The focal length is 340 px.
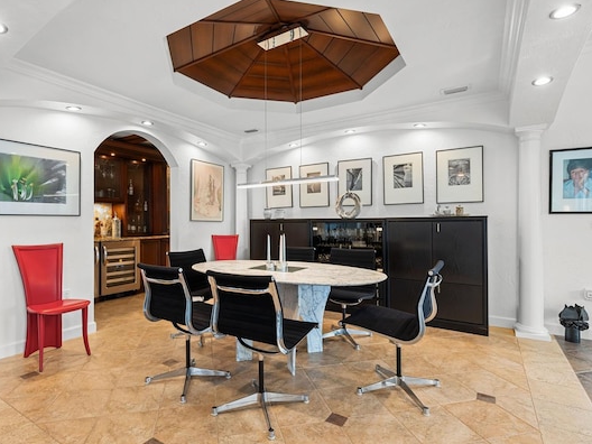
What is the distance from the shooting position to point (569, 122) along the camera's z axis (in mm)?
4078

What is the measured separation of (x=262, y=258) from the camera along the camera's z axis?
5.64m

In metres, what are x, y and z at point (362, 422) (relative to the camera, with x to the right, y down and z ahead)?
(0.42, 1.28, 2.23)

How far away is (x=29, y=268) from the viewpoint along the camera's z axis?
10.4 feet

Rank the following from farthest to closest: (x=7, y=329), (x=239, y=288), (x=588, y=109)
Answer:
(x=588, y=109) > (x=7, y=329) > (x=239, y=288)

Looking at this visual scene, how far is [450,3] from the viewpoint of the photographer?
2414 millimetres

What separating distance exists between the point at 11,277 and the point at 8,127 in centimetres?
148

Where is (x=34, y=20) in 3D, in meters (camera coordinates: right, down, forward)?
(-1.57, -1.21, 1.97)

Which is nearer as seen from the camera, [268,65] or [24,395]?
[24,395]

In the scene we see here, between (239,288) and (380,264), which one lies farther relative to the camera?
(380,264)

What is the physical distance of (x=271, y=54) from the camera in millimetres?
3455

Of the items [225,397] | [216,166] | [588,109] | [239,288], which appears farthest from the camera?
[216,166]

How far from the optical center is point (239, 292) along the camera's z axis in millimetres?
2095

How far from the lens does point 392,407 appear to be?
2.42 m

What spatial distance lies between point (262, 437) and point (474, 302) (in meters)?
3.05

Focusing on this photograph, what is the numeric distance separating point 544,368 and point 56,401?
3.98 metres

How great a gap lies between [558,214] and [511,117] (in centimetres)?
128

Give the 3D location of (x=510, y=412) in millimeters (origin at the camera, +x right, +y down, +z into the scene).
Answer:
(1434, 1278, 2413)

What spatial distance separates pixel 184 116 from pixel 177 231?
1.66 metres

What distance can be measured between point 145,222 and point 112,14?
5.29 m

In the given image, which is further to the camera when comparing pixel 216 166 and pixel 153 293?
pixel 216 166

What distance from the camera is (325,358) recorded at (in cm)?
327

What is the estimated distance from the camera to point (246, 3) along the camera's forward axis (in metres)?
2.51
